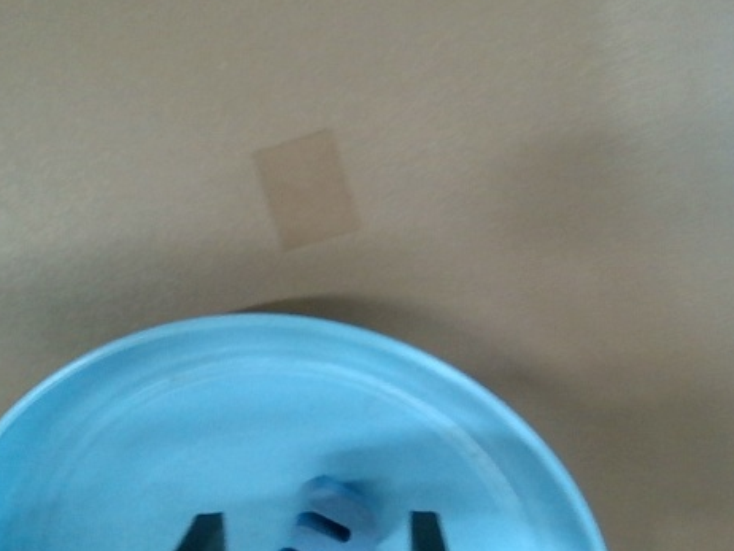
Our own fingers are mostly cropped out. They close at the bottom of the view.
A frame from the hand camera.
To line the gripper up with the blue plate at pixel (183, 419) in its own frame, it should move 4.1 cm left and 2.8 cm up.
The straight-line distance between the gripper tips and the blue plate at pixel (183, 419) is 5.5 cm.
